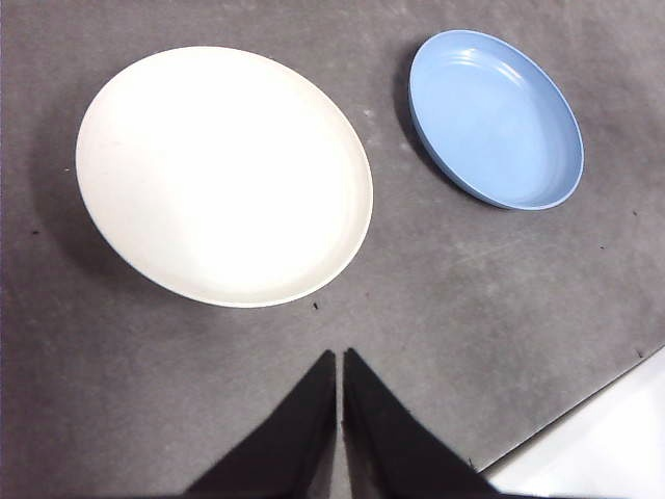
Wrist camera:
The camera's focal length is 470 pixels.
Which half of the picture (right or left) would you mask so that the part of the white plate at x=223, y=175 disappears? Left
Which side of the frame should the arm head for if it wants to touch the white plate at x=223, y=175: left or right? Left
